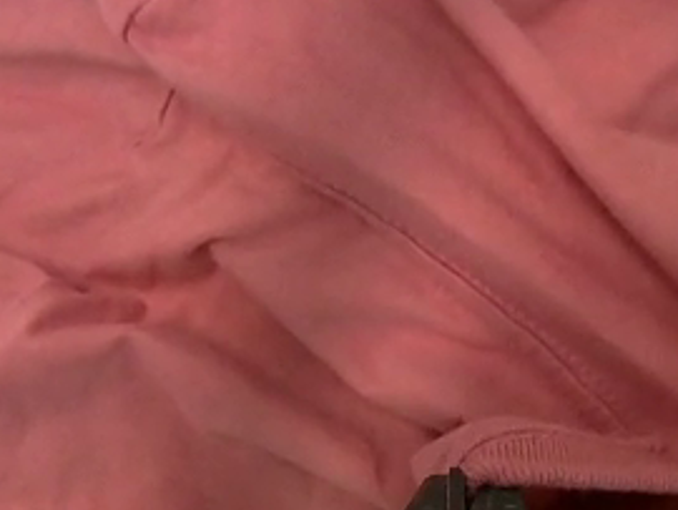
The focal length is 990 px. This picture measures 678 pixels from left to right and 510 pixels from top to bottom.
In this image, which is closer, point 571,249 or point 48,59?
point 571,249

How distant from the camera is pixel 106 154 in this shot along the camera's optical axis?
23.2 centimetres

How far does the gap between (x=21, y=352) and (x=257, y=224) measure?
5.9cm

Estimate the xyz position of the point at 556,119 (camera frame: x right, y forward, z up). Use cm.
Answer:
(4.2, 19.1, 2.6)

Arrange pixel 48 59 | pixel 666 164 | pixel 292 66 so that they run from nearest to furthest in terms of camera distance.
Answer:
pixel 666 164 → pixel 292 66 → pixel 48 59

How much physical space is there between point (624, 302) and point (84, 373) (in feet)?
0.388

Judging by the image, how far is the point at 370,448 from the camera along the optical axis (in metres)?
0.206

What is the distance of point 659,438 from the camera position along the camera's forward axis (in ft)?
0.583

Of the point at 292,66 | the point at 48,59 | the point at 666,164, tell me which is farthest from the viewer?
the point at 48,59

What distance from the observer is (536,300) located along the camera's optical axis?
187 millimetres

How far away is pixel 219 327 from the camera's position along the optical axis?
223mm

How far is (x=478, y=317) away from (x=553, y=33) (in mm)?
62

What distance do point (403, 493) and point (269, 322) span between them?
0.047 meters

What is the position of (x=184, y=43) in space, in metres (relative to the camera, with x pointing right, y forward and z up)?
(-0.030, 0.215, 0.042)

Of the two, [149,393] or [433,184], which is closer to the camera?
[433,184]

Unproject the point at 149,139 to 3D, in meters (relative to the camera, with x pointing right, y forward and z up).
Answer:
(-0.040, 0.229, 0.024)

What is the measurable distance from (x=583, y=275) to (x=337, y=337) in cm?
5.2

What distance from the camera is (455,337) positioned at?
0.195 meters

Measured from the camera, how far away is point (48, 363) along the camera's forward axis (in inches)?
8.87

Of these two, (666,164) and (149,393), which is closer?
(666,164)

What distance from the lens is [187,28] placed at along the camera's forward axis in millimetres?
215

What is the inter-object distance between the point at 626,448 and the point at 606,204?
0.047 m

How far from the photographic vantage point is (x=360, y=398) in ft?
0.680
